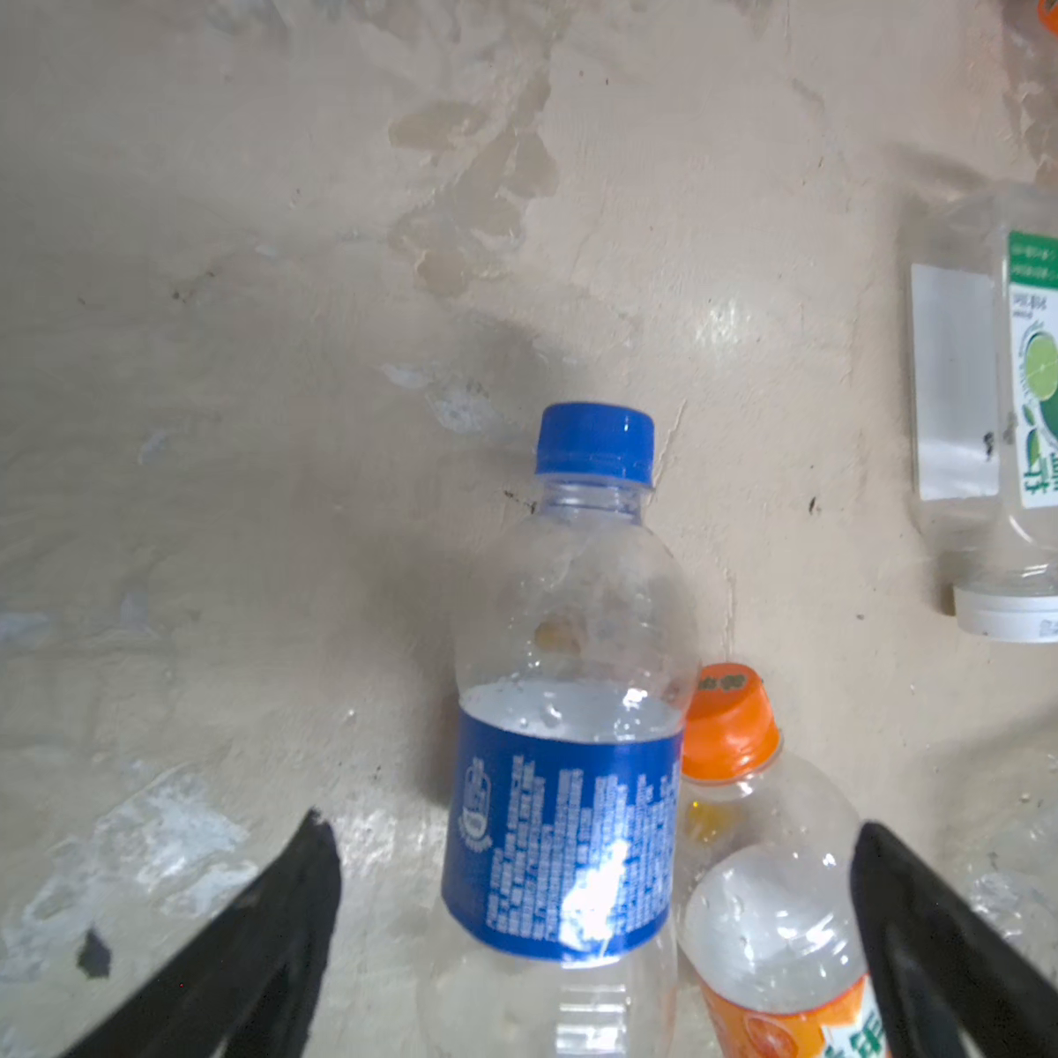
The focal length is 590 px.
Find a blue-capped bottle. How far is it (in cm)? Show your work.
Pixel: (548, 975)
Edges: (460, 726), (681, 741)
Size in pixels = √((681 − 460)² + (741 − 726)²) = 222 px
Actual size ≈ 5.0 cm
Depth = focal length × actual size ÷ size in pixels = 590 × 5.0 ÷ 222 = 13.3 cm
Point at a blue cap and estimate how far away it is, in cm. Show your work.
Pixel: (595, 438)
Edges: (539, 436), (654, 448)
Size in pixels = √((654 − 539)² + (448 − 436)²) = 116 px
Actual size ≈ 2.9 cm
Depth = focal length × actual size ÷ size in pixels = 590 × 2.9 ÷ 116 = 14.8 cm
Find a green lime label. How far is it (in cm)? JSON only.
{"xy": [1054, 306], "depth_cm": 21.9}
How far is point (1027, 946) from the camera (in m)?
0.219
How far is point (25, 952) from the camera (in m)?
0.132
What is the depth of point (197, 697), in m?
0.145
